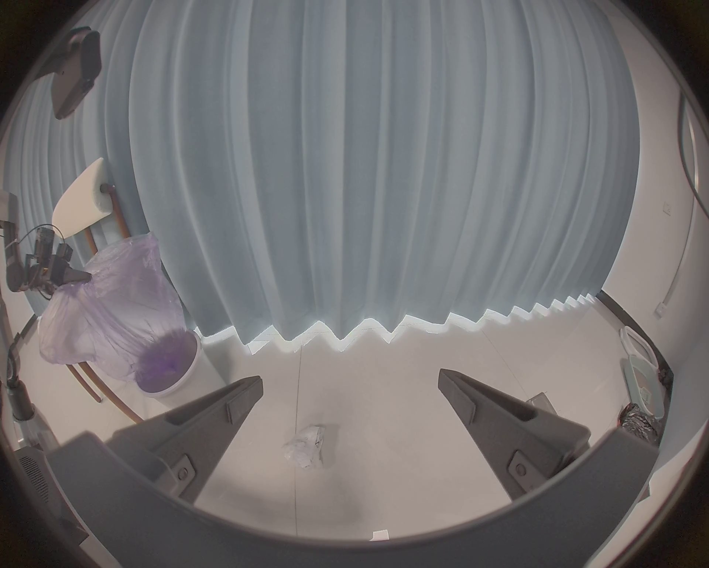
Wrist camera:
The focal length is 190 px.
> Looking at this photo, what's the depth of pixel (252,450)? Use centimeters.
39.0 cm.
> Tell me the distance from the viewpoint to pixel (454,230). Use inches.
20.7 in or so.
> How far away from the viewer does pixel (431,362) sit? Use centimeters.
63.6 cm or so.
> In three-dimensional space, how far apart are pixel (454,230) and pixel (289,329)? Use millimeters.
635 mm or so.
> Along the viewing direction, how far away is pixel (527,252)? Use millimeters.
580 mm.
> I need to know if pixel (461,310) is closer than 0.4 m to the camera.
no
